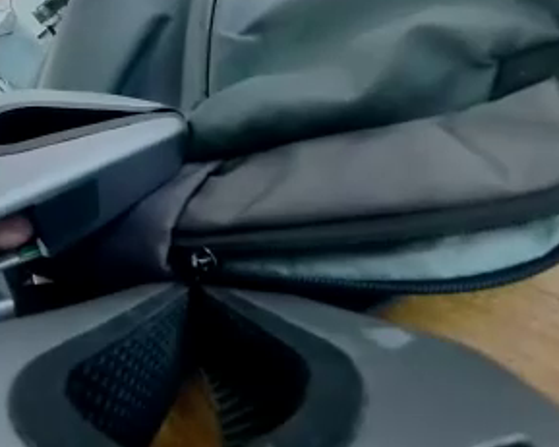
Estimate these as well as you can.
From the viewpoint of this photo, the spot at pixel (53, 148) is 7.4 cm away.
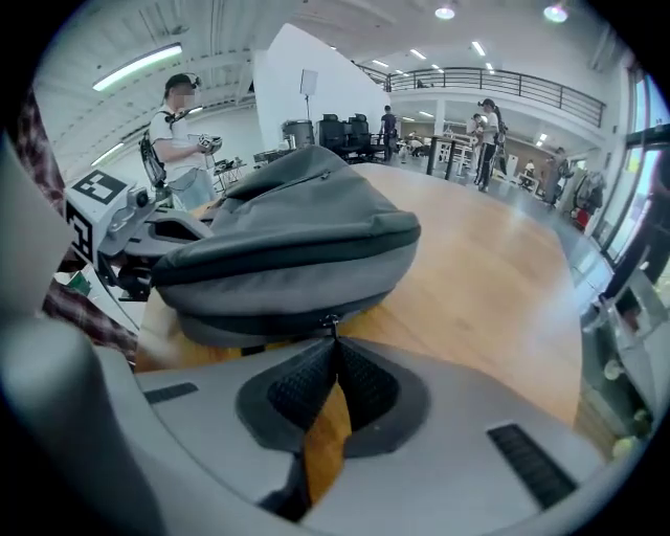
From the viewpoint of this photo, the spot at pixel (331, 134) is 270.9 cm away.
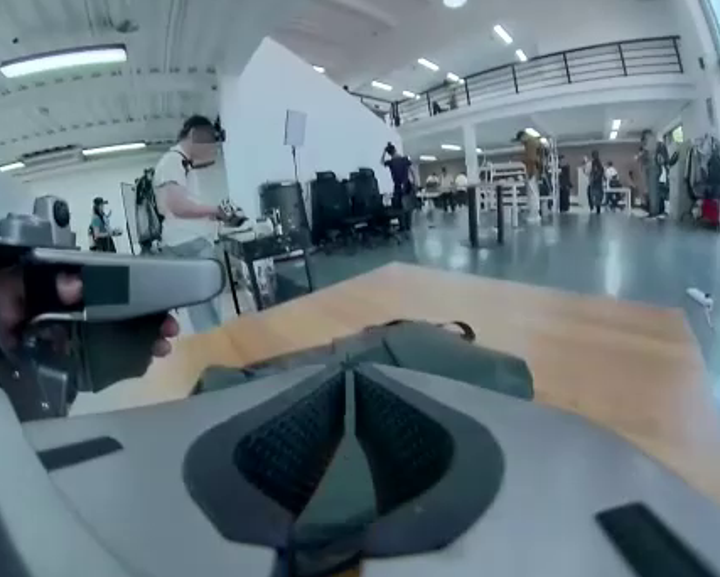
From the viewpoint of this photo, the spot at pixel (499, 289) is 74.3 cm away.
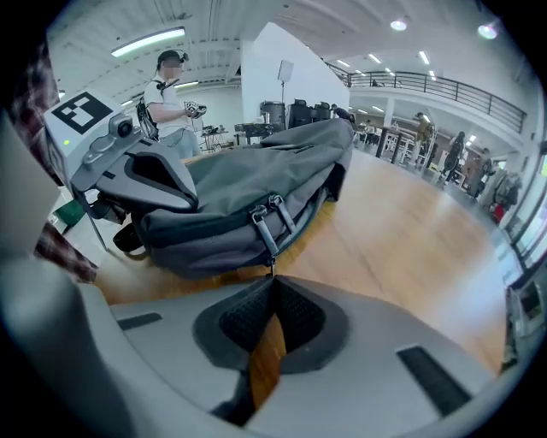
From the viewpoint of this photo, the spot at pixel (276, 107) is 244.9 cm away.
